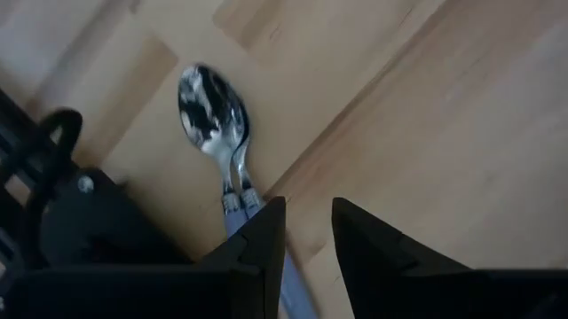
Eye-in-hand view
Tell me how far into the scene the surface at (425, 293) sits, measured from the camera.
About 0.049 meters.
Of the surface at (271, 127) and the surface at (359, 236), which is a longer way from the camera?
The surface at (271, 127) lies farther out.
What's the distance to the surface at (67, 42) from the camera position?
It's 0.178 meters away.
Quick check: how far is the surface at (44, 259) from the surface at (271, 127)?
It's about 0.150 meters.
What distance is the surface at (259, 93) from the camera at?
0.165 meters or so.
distance from camera to the surface at (52, 187)?
It's roughly 0.166 meters from the lens.
Please give distance of the surface at (67, 42) from the surface at (359, 236).
It comes to 0.210 meters.
